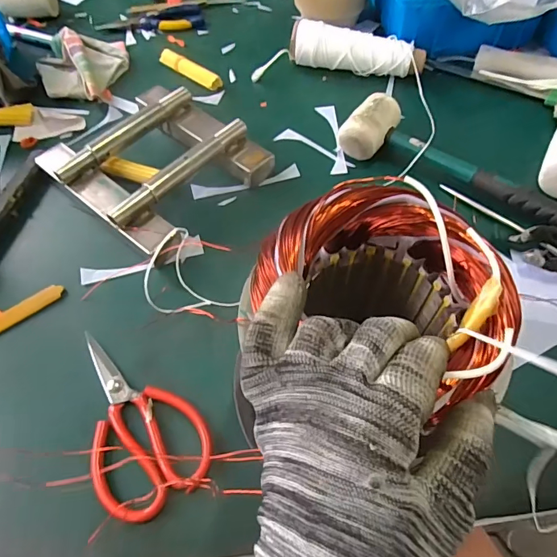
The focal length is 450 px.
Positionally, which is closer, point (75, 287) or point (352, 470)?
point (352, 470)

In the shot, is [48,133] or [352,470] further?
[48,133]

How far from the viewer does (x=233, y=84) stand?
0.60 m

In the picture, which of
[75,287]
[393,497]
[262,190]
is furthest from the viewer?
[262,190]

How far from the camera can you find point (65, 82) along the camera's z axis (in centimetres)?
58.6

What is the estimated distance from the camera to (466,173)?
0.46 m

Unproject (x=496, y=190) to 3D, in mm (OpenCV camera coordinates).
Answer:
(218, -88, 449)

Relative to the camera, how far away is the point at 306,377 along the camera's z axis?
18.5 cm

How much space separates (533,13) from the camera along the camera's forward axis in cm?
49.1

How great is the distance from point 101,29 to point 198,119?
292 mm

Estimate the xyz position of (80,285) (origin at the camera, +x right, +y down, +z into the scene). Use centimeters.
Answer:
(-19.1, 0.7, 43.4)

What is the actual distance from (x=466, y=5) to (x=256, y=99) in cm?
26.0

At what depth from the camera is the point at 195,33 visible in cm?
66.1

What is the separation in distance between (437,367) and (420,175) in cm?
35.6

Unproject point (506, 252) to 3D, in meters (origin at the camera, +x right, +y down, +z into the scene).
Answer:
(0.222, -0.025, 0.437)

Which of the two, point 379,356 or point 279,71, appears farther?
point 279,71

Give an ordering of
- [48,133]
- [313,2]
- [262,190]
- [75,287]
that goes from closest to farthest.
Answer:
[75,287], [262,190], [48,133], [313,2]

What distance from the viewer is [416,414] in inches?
6.66

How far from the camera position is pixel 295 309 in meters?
0.20

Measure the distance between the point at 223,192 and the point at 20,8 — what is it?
473mm

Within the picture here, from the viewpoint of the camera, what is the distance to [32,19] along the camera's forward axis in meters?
0.68

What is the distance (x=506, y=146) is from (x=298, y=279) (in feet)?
1.36

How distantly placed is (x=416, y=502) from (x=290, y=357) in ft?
0.24
